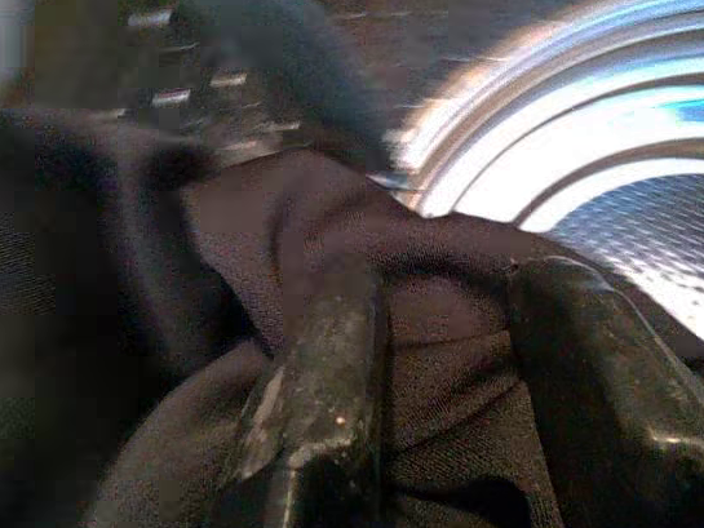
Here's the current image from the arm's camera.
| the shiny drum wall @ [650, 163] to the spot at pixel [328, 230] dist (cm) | 44.3 |
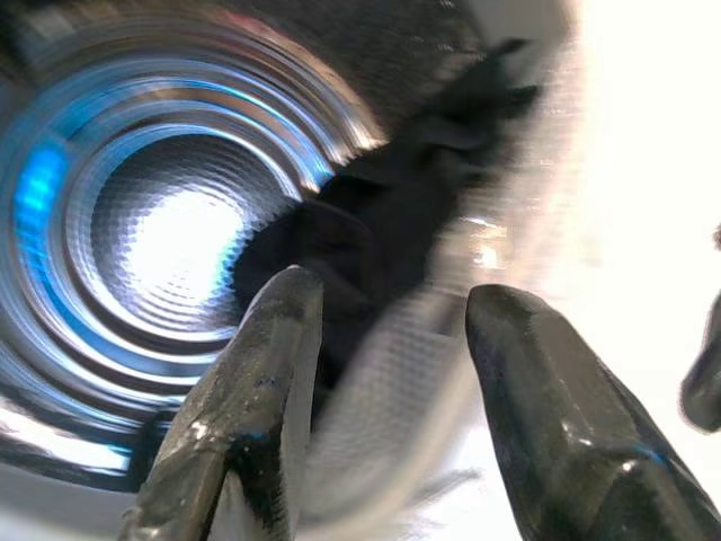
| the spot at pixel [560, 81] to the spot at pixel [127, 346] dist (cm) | 55.9 |
